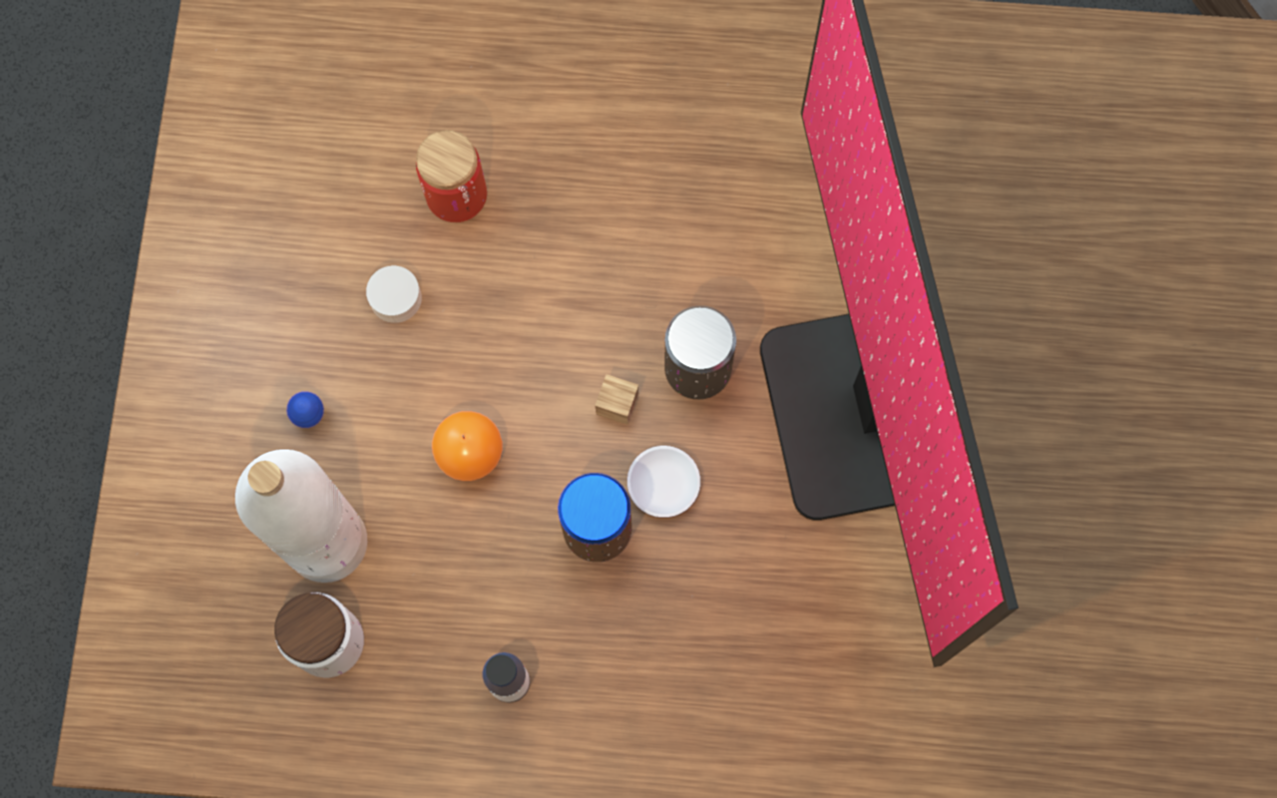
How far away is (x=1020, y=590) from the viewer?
1844mm

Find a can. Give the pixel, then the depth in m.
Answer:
(596, 517), 1.756 m

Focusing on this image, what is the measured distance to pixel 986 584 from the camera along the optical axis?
1.387m

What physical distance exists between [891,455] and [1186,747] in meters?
0.456

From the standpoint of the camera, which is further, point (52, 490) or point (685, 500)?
point (52, 490)

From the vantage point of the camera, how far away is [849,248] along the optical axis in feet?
5.590

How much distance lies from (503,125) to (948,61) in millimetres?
518

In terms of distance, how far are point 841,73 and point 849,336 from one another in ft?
1.329

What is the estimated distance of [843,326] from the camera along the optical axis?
1913mm

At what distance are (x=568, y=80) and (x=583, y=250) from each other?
210 mm

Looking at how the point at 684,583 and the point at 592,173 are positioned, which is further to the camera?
the point at 592,173

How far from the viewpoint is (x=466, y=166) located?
1.861 m

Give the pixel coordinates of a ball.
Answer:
(304,409)

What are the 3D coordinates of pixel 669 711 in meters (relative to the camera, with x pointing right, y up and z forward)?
(0.033, -0.326, 1.812)

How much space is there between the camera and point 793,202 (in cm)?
196.4

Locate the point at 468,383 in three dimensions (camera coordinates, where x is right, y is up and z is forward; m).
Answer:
(-0.187, 0.017, 1.909)

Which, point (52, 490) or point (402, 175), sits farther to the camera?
point (52, 490)

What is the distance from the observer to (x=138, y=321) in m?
1.931

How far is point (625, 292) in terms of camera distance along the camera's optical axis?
193.6cm
